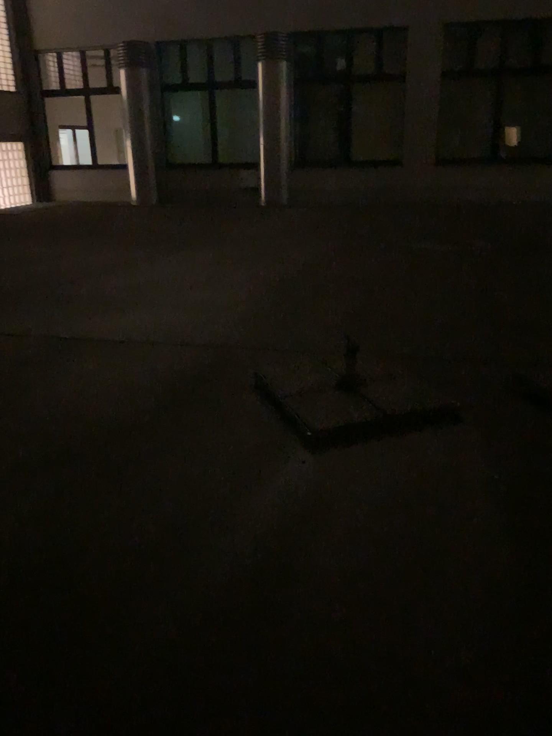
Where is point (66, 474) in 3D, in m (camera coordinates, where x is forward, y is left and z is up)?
(2.76, 0.94, -0.52)

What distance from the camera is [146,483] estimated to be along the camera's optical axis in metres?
2.68

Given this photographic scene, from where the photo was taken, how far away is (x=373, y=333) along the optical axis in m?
4.45

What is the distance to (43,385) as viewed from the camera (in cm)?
371

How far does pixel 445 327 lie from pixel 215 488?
8.56 ft

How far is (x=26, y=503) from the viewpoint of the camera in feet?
8.38

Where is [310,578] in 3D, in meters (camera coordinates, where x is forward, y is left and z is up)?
(2.08, -0.12, -0.74)

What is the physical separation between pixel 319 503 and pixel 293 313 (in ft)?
8.73

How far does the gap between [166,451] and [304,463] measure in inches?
26.3

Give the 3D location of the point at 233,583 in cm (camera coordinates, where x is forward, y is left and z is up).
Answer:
(207, 14, -76)

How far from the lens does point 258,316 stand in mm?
4926

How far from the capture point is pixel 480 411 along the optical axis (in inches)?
128

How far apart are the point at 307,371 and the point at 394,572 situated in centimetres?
165

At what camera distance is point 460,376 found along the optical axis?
12.1ft

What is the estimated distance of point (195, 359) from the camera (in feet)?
13.3

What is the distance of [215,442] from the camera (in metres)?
2.99
